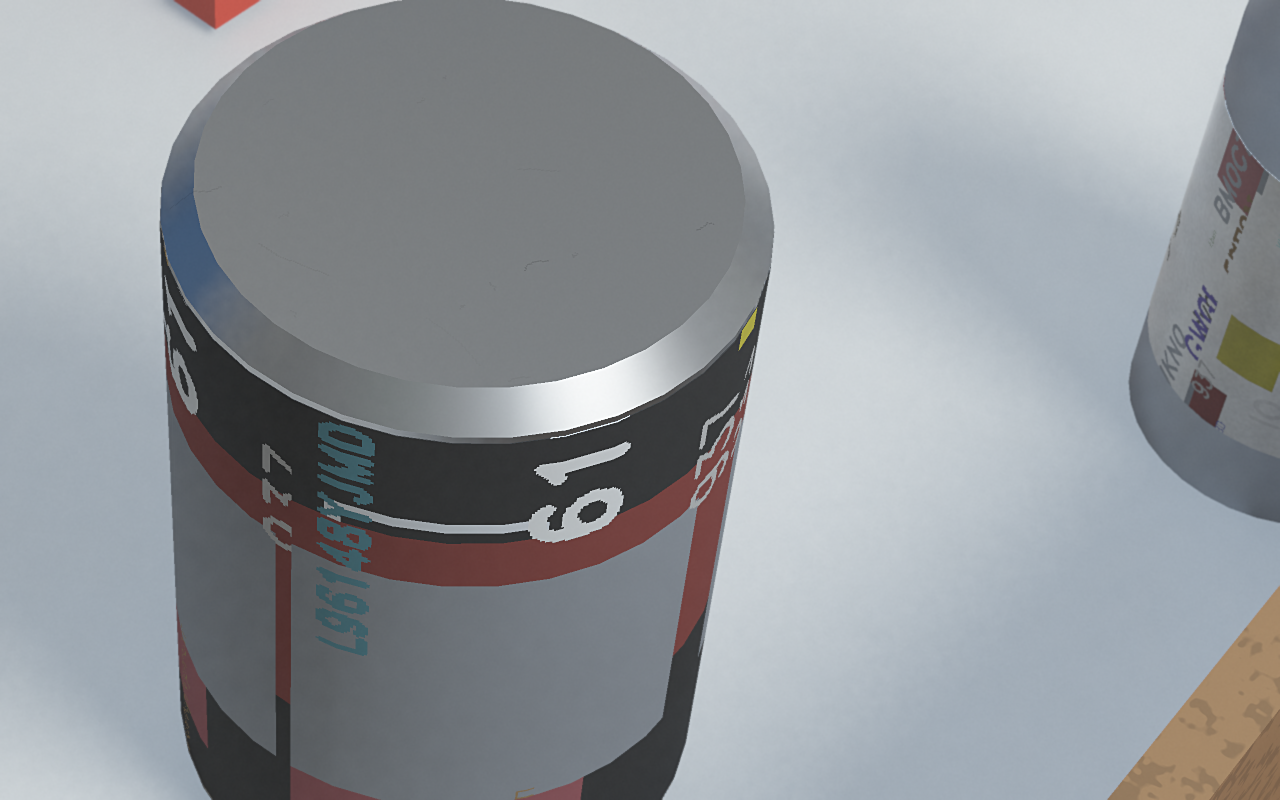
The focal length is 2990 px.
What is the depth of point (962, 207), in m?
0.520
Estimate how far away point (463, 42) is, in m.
0.374
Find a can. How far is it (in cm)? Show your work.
Location: (453, 405)
Edge pixels: (167, 400), (746, 400)
Size in pixels = 746 - 167 = 579 px
True size ~ 7.1 cm
Depth = focal length * true size / size in pixels = 2990 * 7.1 / 579 = 36.7 cm
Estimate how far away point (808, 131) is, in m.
0.529
